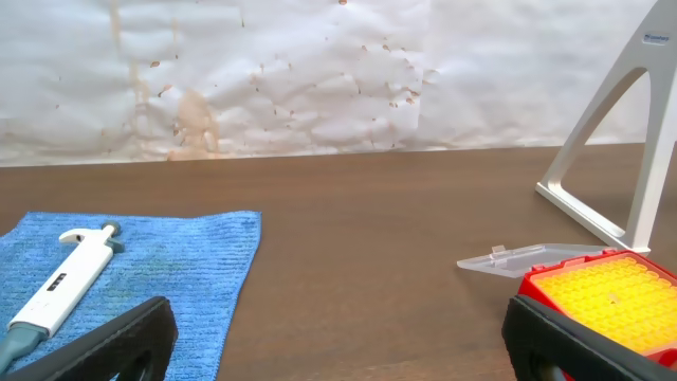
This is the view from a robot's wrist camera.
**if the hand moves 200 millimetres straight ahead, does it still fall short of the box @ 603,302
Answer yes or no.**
No

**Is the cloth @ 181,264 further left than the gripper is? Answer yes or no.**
Yes

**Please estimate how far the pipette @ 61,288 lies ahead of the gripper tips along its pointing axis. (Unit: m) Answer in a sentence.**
Ignoring sideways offset, the pipette @ 61,288 is ahead of the fingertips along the approach axis by 0.136 metres.

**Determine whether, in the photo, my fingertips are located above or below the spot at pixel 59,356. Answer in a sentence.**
The fingertips appear above the spot at pixel 59,356 in the photo.

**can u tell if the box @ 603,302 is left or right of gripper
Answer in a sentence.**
The side of the gripper that the box @ 603,302 is on is the right.

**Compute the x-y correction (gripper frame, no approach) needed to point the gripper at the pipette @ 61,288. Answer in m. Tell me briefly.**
Shift 0.238 metres to the left and 0.128 metres down.

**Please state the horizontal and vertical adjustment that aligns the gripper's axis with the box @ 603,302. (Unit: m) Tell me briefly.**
You'd move 0.195 metres to the right and 0.112 metres down.

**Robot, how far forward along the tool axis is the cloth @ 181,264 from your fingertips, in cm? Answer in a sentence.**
Looking down the gripper's axis, the fingertips are behind the cloth @ 181,264 by 20.0 centimetres.

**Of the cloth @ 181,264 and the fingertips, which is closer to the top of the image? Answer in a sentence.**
The cloth @ 181,264 is closer to the top edge than the fingertips.

